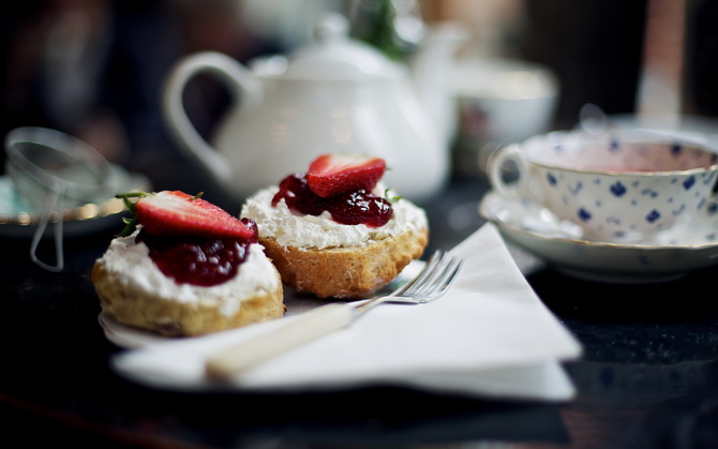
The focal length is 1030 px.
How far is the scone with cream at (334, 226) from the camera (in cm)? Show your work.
Edges: (285, 285), (410, 202)
Real size ≈ 5.3 cm
Size in the image = sqrt((410 - 285)^2 + (285 - 202)^2) = 150 px
Depth = focal length * real size / size in the image = 1030 * 5.3 / 150 = 36.4 cm
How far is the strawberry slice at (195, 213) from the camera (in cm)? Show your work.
Edges: (138, 221), (252, 229)
Real size ≈ 3.7 cm
Size in the image = sqrt((252 - 138)^2 + (229 - 221)^2) = 114 px
Depth = focal length * real size / size in the image = 1030 * 3.7 / 114 = 33.4 cm
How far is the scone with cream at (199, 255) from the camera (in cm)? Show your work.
Edges: (91, 277), (281, 277)
Real size ≈ 6.1 cm
Size in the image = 281 - 91 = 190 px
Depth = focal length * real size / size in the image = 1030 * 6.1 / 190 = 33.1 cm
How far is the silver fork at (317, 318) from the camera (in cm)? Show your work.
Edges: (209, 378), (463, 262)
Real size ≈ 8.5 cm
Size in the image = sqrt((463 - 209)^2 + (378 - 262)^2) = 279 px
Depth = focal length * real size / size in the image = 1030 * 8.5 / 279 = 31.4 cm
